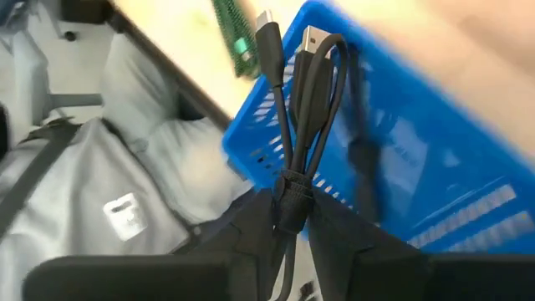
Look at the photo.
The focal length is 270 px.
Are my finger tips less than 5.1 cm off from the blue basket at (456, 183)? No.
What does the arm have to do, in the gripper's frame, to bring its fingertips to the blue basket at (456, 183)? 11.0 cm to the right; 2.3 cm down; 5.7 cm forward.
